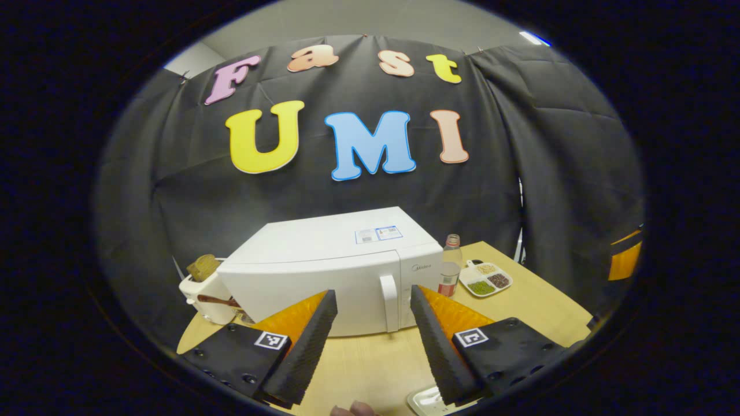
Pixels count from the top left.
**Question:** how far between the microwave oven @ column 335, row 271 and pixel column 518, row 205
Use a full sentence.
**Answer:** The actual distance between the microwave oven @ column 335, row 271 and pixel column 518, row 205 is close to 104.9 centimeters.

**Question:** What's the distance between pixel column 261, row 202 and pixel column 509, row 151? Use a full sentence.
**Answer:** Taking depth into account, pixel column 261, row 202 and pixel column 509, row 151 are 126.5 centimeters apart.

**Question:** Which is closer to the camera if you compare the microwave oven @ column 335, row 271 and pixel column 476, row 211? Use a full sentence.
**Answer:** Between the microwave oven @ column 335, row 271 and pixel column 476, row 211, the lens is nearest to the microwave oven @ column 335, row 271.

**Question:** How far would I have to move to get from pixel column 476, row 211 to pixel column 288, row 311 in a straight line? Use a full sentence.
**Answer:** Measured point to point, pixel column 476, row 211 and pixel column 288, row 311 are 95.5 centimeters apart.

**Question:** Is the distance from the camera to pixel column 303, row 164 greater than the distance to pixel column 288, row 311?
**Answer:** yes

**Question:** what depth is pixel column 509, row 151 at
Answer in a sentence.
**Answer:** The distance between the camera and pixel column 509, row 151 comes out to 76.5 centimeters.

